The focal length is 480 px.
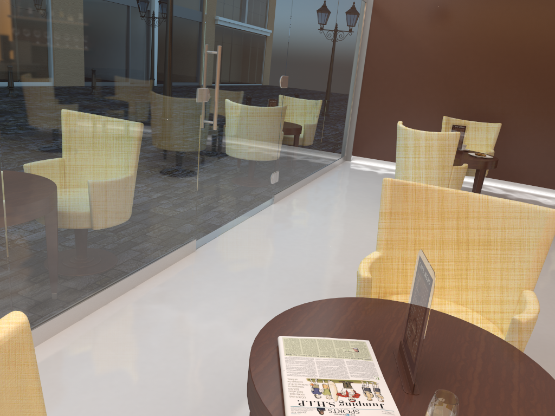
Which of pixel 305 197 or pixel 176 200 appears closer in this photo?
pixel 176 200

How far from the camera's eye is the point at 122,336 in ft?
8.42

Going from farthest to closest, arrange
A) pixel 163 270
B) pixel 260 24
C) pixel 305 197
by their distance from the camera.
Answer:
1. pixel 305 197
2. pixel 260 24
3. pixel 163 270

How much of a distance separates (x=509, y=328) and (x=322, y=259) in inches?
85.6

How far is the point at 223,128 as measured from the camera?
3844mm

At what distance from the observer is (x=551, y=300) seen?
352 cm

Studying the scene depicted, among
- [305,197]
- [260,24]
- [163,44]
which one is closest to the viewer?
[163,44]

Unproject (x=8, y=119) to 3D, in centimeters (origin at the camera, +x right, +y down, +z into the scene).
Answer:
(-113, -37, 203)

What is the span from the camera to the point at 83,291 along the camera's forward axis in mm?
2672

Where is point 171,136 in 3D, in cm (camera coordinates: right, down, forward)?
(-70, -47, 318)

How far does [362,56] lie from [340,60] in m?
1.19

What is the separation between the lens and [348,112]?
7754mm

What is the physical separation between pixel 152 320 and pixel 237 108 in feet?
6.51

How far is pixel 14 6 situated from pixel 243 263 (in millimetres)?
2241

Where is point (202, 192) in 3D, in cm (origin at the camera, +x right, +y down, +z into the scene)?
(-58, -12, 373)

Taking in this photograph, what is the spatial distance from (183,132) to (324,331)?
7.11 feet

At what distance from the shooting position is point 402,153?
16.0 feet

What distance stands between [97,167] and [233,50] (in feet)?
5.47

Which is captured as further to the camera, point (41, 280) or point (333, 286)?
point (333, 286)

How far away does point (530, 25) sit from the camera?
265 inches

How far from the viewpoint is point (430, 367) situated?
1372 mm

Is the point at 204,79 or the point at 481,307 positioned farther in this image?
the point at 204,79

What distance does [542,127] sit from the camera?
6.94 metres
